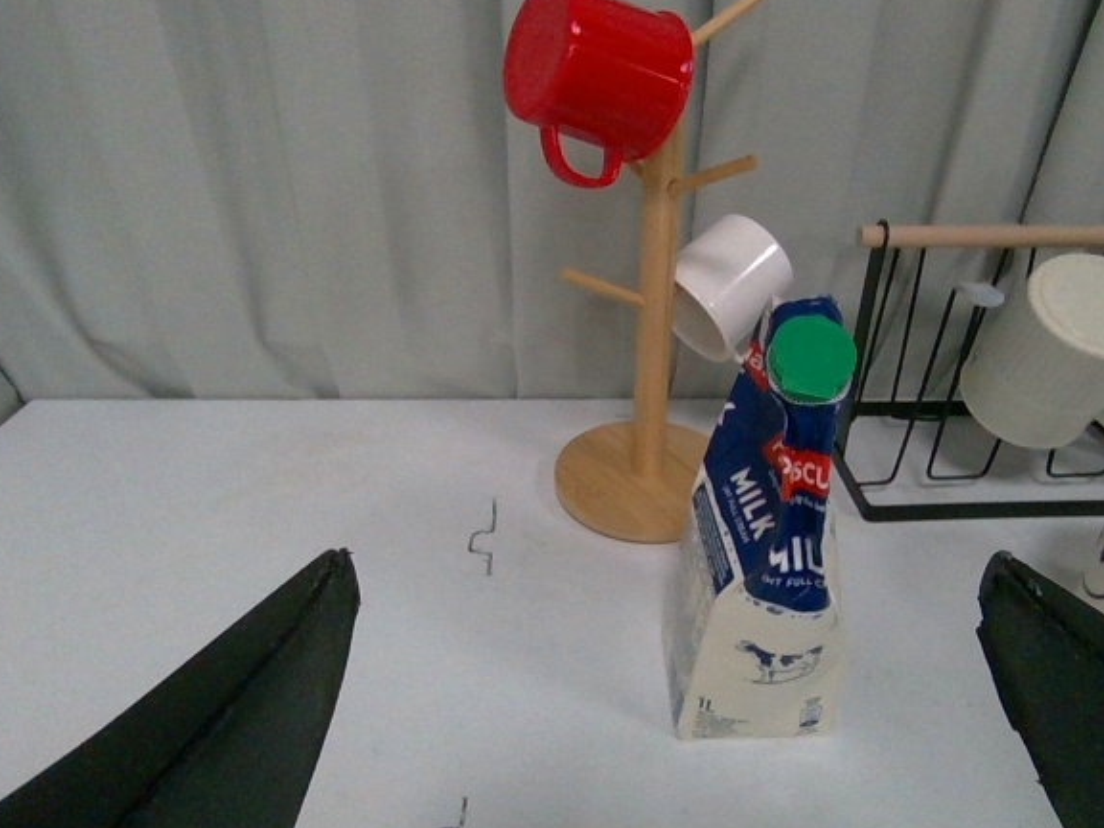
Measure the width of the cup @ (598,69) from the image.
a. 18.7 cm
b. 4.3 cm
c. 8.9 cm
c. 8.9 cm

Could you check which is nearer to the camera, the small white mug @ (1085,326) or the green cap @ (811,351)?
a. the green cap
b. the small white mug
a. the green cap

need width of the green cap @ (811,351)
a. 3.0 cm
b. 6.6 cm
a. 3.0 cm

Give the depth of the cup @ (598,69) relative to the camera.
a. 82.4 cm
b. 127.6 cm
c. 53.2 cm
d. 34.4 cm
d. 34.4 cm

